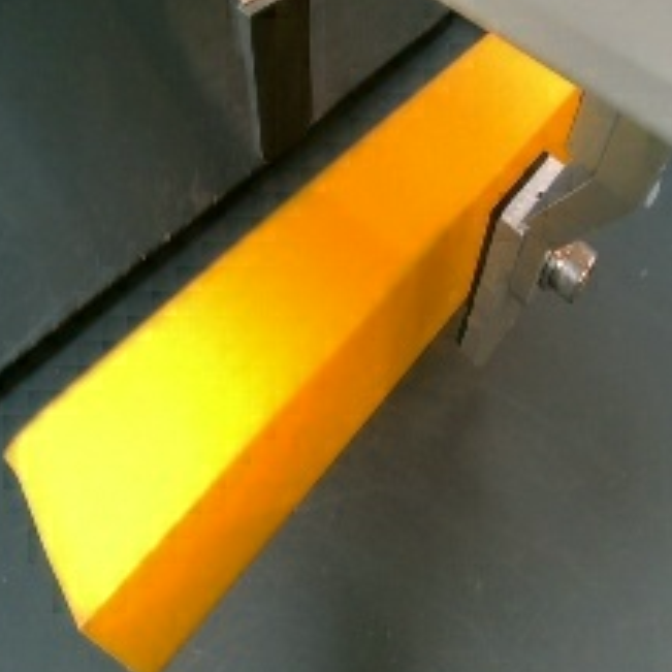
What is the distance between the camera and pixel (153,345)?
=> 112 mm
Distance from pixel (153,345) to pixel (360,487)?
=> 61 mm
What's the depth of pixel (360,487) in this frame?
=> 133 mm
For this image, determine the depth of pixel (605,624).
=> 115 mm
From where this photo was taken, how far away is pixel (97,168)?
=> 159 mm
